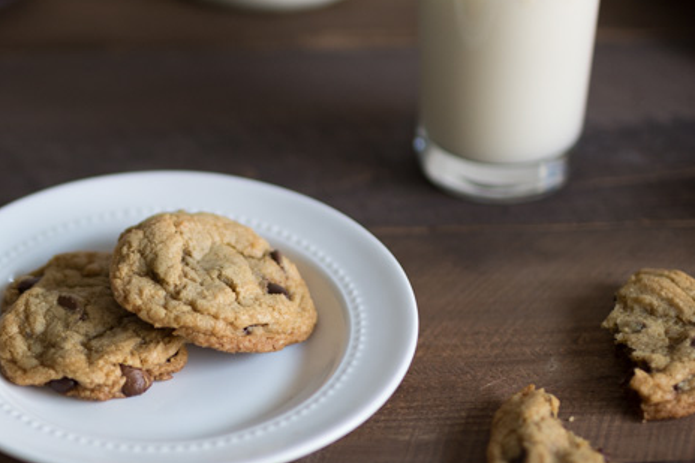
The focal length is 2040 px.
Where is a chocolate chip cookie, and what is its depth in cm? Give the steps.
Position in the image: (211, 282)
Opposite edges: (114, 247), (315, 321)
Apparent size = √((315 - 114)² + (321 - 247)²) = 214 px
Real size ≈ 7.4 cm
Depth = focal length · real size / apparent size = 2040 · 7.4 / 214 = 70.5 cm
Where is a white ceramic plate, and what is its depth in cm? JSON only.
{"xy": [210, 382], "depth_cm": 71.1}
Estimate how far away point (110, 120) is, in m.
0.877
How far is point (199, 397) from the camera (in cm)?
70.4
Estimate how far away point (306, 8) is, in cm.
95.0
